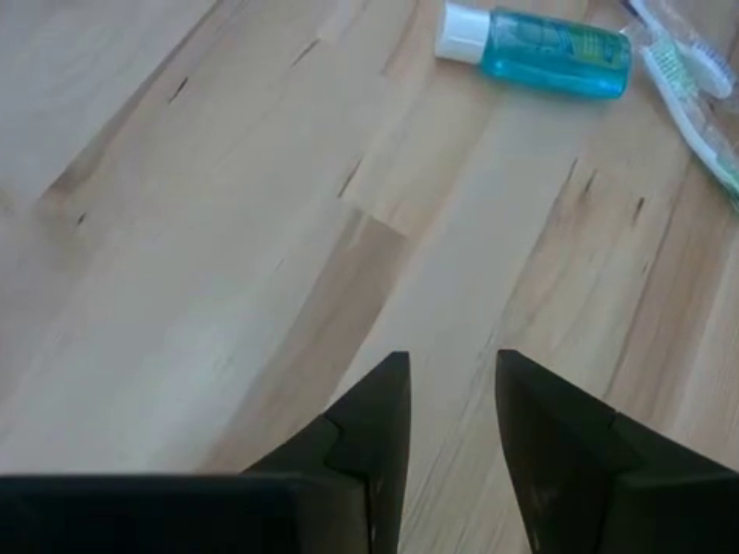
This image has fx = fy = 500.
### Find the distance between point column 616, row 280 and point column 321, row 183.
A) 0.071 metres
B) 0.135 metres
B

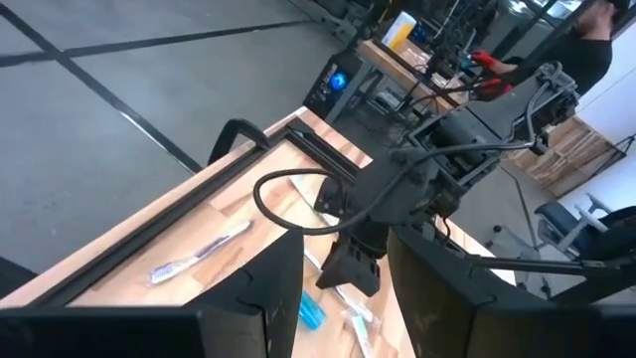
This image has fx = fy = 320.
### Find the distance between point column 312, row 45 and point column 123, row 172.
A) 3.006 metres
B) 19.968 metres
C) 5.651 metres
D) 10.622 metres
A

